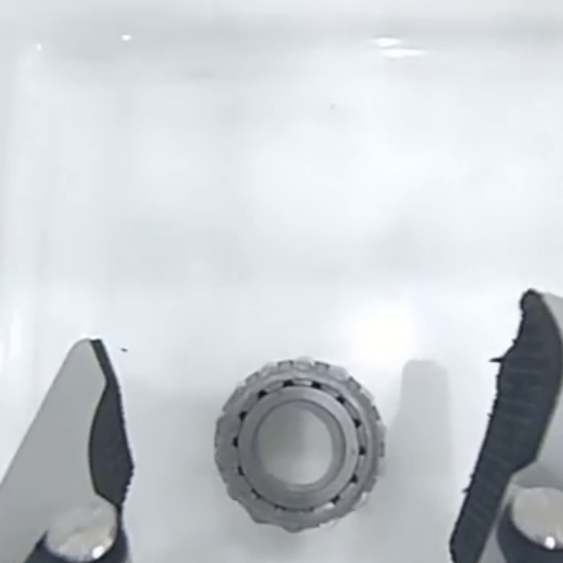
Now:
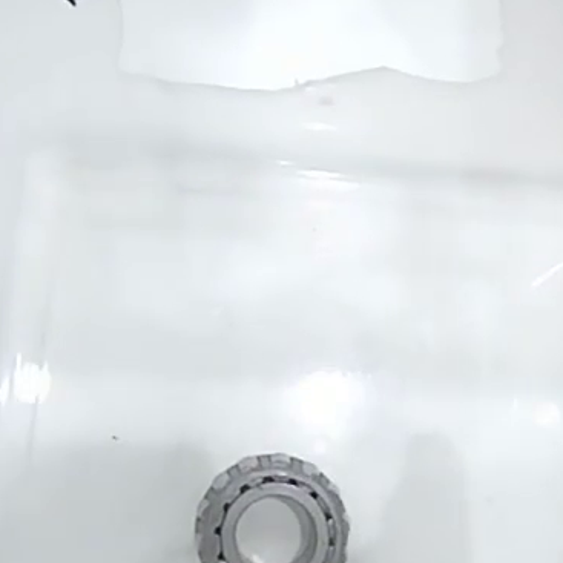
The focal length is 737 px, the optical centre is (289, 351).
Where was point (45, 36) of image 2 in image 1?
out of view
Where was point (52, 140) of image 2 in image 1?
[41, 31]
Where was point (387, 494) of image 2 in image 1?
[429, 400]
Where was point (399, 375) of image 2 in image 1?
[438, 266]
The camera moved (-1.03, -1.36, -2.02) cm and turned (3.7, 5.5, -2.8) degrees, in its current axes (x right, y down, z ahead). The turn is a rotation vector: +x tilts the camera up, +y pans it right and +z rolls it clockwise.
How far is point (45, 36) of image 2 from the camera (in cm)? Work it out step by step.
Match in image 1: out of view, so can't triangulate
Depth ≈ 14.9 cm
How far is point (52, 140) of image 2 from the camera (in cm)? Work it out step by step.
Match in image 1: (41, 31)
Lens distortion: small
Corrected for the turn = (41, 31) rotated by (-3.7, -5.5, 2.8) degrees = (-18, 62)
Parallax in y = 62 - 140 = -78 px
Pixels from centre = 62 - 351 = -289 px
Depth = (focal length × move down - pixels from centre × move ahead) / parallax = (737 × (-1.36) - (-289) × (-2.02)) / (-78) = (-1002.32 - 583.78) / (-78) = -1586.1 / (-78) = 20.3 cm
